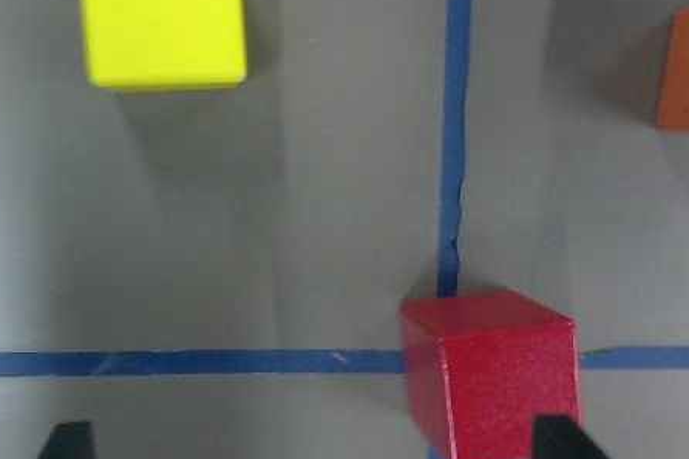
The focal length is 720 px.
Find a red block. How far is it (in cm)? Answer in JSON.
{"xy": [492, 363], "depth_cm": 25.0}
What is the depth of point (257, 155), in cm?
28.0
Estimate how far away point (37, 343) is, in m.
0.285
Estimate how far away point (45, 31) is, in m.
0.268
